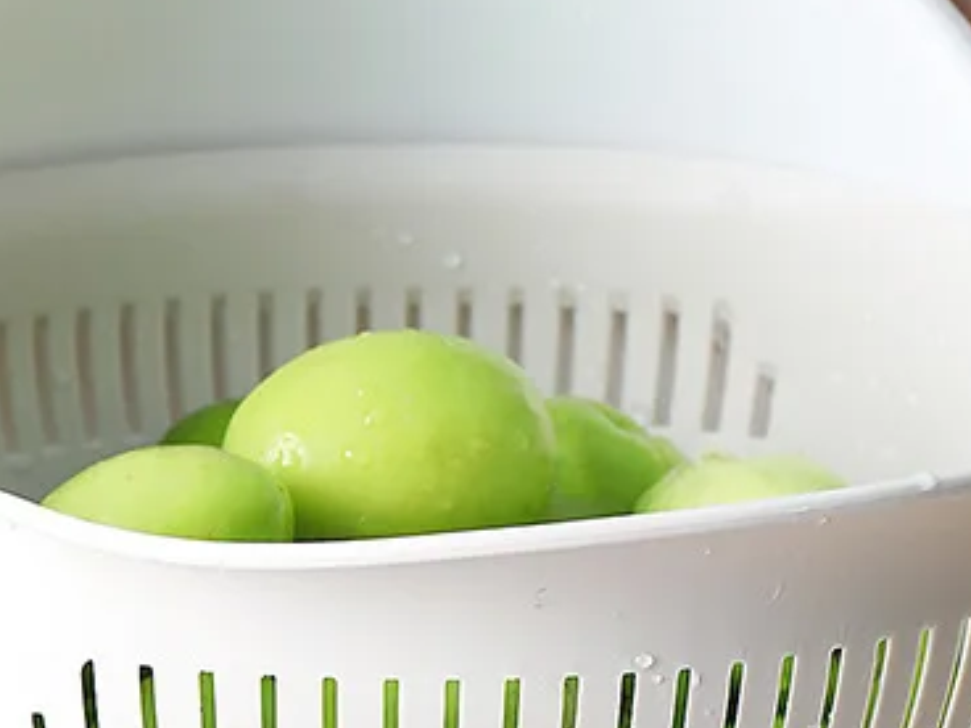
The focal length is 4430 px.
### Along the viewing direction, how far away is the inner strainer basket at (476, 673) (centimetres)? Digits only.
55.0

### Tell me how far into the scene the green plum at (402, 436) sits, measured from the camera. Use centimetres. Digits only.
63.2

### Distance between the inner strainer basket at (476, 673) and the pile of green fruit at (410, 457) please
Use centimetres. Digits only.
8.6

